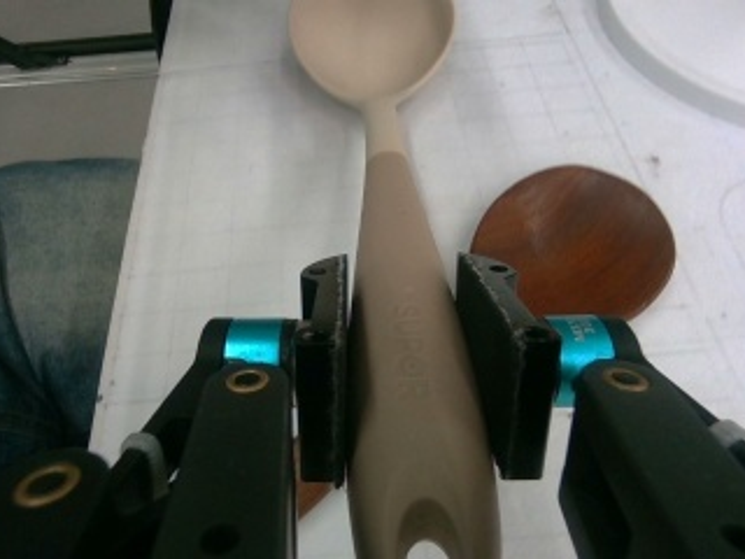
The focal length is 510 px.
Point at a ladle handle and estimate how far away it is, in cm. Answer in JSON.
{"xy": [422, 476], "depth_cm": 7.0}
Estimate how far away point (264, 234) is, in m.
0.236
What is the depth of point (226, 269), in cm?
22.8
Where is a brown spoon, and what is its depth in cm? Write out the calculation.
Position in the image: (576, 227)
Endpoints: (519, 183), (644, 308)
Span in pixels = sqrt((644 - 519)^2 + (308 - 183)^2) = 177 px
Real span: about 7.2 cm
Distance = focal length * real span / span in pixels = 510 * 7.2 / 177 = 20.7 cm
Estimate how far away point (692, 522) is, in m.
0.046
